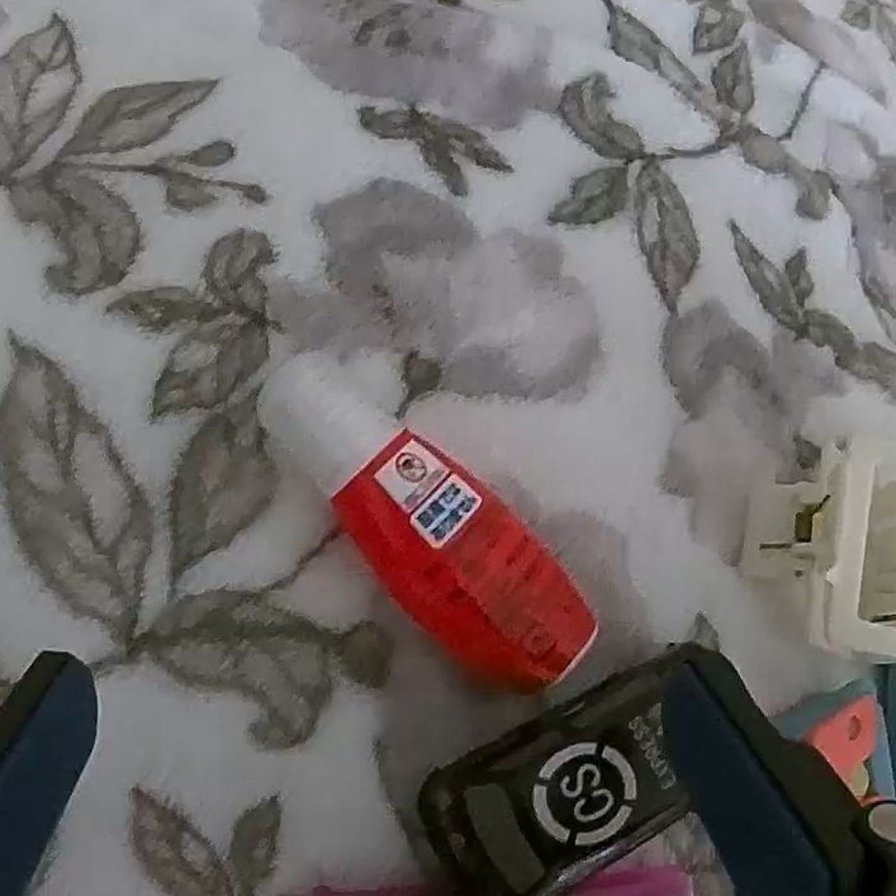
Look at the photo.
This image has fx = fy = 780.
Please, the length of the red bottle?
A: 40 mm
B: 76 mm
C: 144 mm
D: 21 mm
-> B
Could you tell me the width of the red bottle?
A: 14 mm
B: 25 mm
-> B
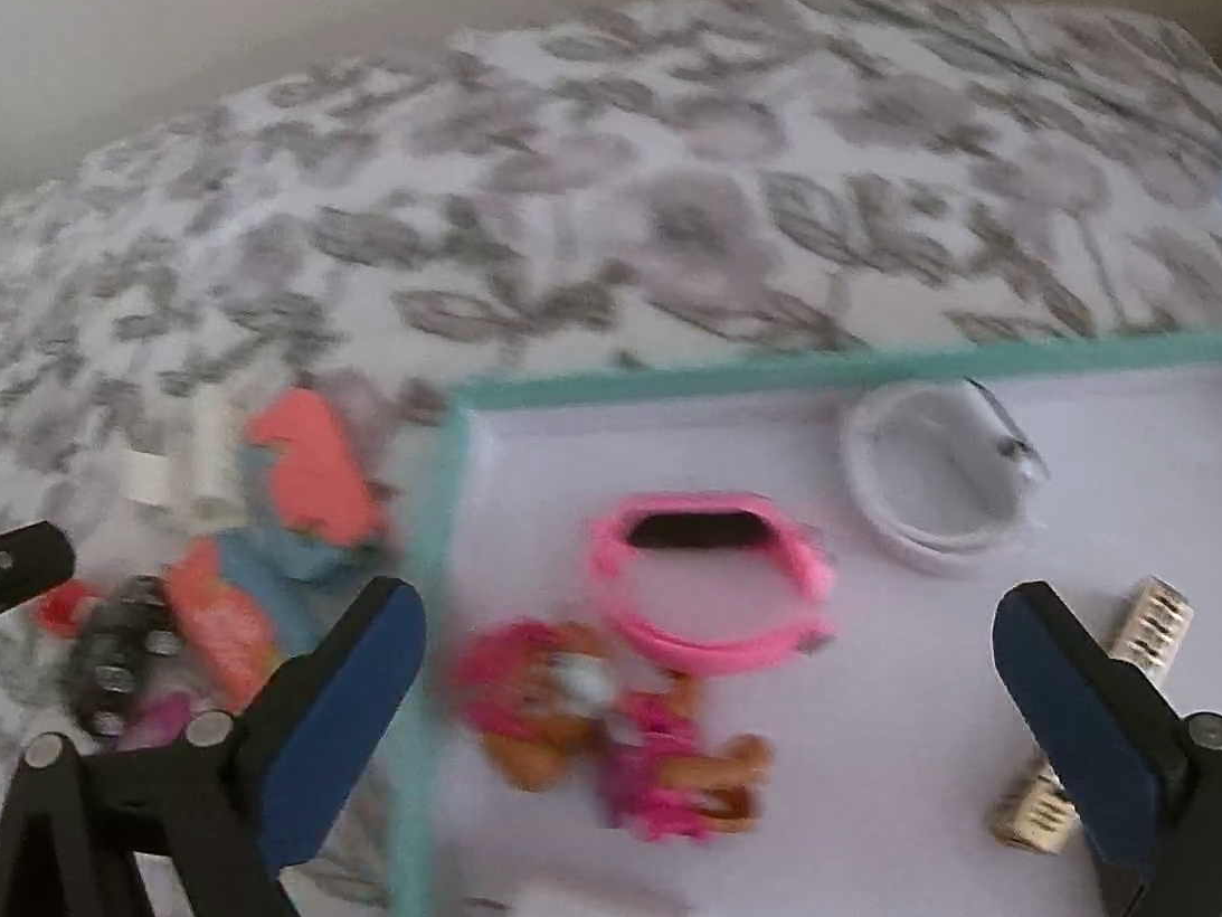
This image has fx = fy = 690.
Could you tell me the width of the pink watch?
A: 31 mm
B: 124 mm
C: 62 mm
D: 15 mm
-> C
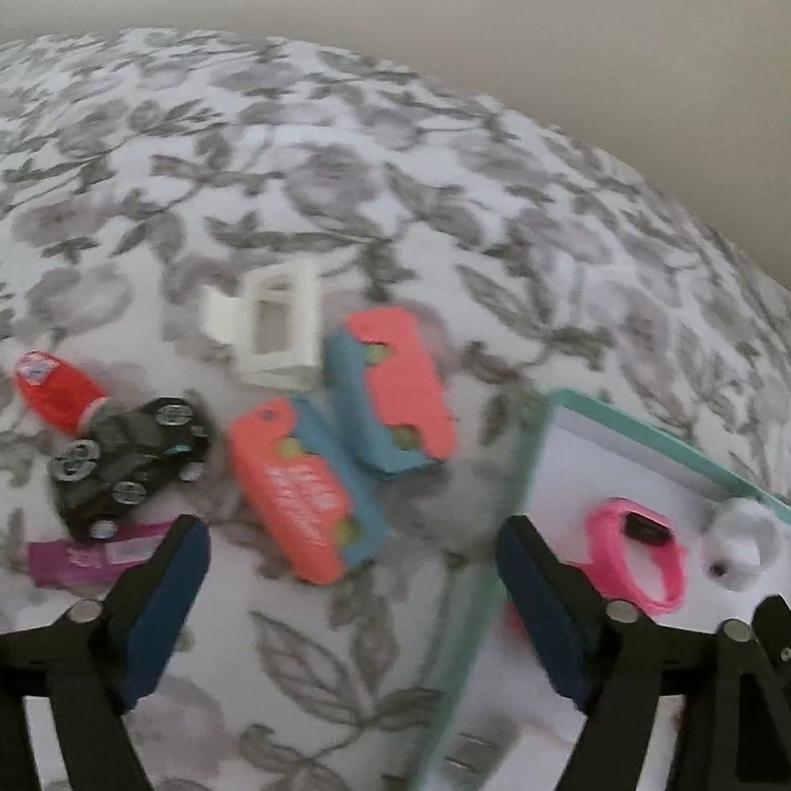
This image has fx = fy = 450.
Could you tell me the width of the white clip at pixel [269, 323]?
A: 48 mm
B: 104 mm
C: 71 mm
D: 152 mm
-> A
